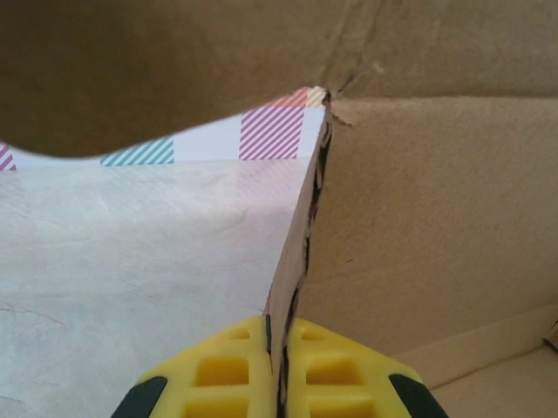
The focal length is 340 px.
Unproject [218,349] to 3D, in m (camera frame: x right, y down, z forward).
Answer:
(-0.012, 0.030, 0.072)

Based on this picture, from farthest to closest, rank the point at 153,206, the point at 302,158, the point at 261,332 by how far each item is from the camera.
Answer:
the point at 302,158 → the point at 153,206 → the point at 261,332

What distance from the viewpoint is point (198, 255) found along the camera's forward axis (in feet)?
1.036

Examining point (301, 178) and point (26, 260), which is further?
point (301, 178)

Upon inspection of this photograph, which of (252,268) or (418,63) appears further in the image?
(252,268)

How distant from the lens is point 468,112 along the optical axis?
0.070 m

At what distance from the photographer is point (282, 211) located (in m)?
0.391

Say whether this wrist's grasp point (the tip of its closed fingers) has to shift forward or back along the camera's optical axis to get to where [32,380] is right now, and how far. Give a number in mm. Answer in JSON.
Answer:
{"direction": "forward", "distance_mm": 115}

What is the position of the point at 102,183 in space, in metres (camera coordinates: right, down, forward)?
(-0.197, -0.031, 0.390)

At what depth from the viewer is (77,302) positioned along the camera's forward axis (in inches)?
10.12

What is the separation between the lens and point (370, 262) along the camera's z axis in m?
0.101

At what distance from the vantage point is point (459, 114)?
0.229 ft

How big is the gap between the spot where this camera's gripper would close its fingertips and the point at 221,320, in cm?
18.1

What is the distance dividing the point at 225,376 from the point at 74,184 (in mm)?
383

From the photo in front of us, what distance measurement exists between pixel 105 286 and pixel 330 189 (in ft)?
0.847

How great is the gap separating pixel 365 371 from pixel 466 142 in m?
0.055

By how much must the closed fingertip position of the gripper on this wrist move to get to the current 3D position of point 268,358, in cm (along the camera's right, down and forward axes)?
(-0.2, -0.5, -2.4)

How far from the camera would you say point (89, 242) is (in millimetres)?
311

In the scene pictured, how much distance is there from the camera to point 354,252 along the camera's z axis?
9.3cm

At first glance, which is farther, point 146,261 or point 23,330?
point 146,261

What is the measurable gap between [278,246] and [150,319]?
0.137 meters

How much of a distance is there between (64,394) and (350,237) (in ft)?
0.701

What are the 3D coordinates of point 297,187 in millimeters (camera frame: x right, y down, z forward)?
(30, -29, 438)

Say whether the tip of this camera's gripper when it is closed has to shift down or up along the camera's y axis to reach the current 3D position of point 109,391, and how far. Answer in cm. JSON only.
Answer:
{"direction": "down", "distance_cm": 7.7}

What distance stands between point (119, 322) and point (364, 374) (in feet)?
0.762

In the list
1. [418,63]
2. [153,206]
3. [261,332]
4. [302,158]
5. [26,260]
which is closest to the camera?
[418,63]

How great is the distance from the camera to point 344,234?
0.086 metres
